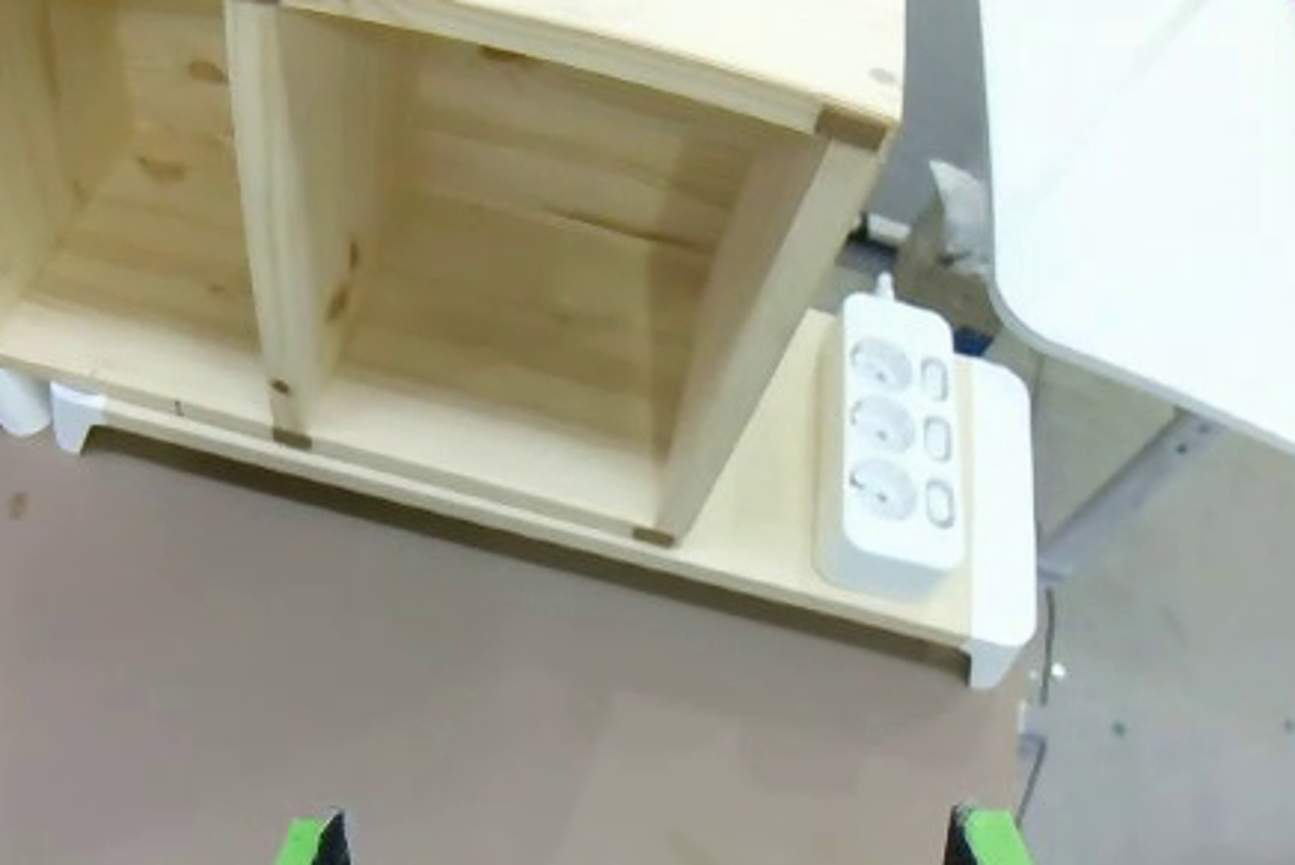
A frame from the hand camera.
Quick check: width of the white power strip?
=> Best guess: 77 mm.
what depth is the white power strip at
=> Roughly 587 mm.
